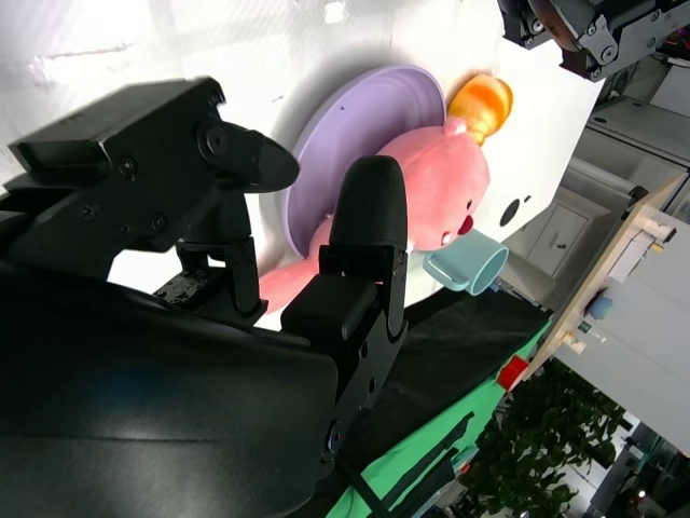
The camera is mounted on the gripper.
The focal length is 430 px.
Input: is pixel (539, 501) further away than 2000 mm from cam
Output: Yes
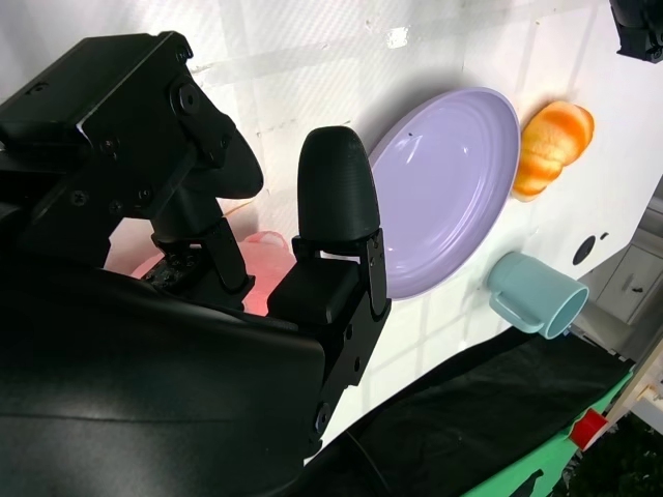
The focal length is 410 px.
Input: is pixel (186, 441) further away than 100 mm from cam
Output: No
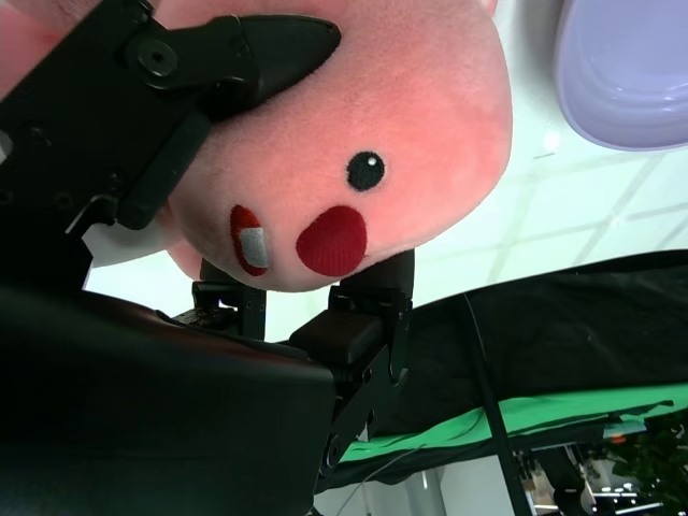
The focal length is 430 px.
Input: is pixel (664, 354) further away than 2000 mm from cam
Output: No
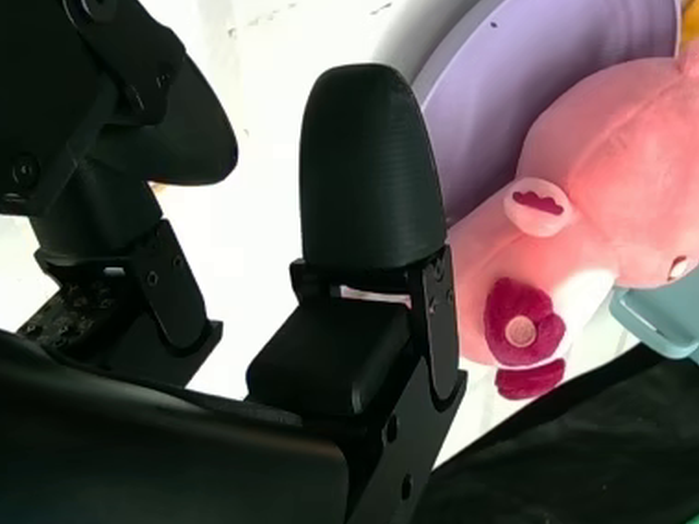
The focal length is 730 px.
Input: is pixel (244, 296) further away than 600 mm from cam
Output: No
